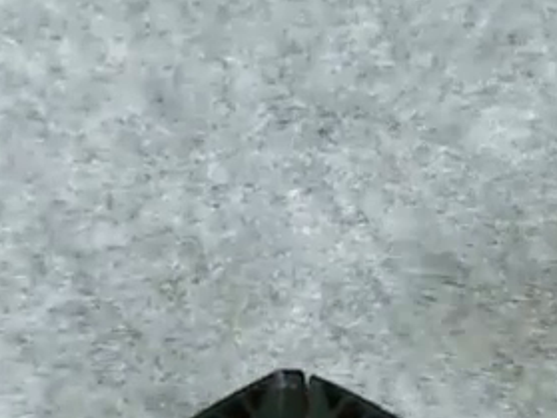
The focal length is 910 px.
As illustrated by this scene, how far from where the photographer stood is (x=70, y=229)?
0.524 feet

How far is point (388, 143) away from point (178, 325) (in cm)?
5.1

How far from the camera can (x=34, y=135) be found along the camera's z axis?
0.153m

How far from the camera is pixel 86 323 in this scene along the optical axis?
0.549 feet

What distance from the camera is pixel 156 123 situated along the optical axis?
0.151 m

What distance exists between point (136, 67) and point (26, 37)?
0.017 m

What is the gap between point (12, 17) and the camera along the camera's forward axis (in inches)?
5.73

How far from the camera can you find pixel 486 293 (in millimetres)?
160

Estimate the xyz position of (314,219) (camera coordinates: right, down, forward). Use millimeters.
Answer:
(6, 2, 156)

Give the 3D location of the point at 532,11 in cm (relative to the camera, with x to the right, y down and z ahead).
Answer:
(3.9, -3.1, 13.9)

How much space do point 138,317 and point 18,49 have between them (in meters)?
0.051

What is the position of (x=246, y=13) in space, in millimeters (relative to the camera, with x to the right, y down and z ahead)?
(-5, -30, 143)

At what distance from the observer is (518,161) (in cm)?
14.9

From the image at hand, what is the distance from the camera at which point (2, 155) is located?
0.155m

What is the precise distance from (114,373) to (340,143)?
0.203 feet

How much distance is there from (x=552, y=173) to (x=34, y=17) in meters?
0.087

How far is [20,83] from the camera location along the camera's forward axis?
0.150m

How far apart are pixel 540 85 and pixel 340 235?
1.64 inches
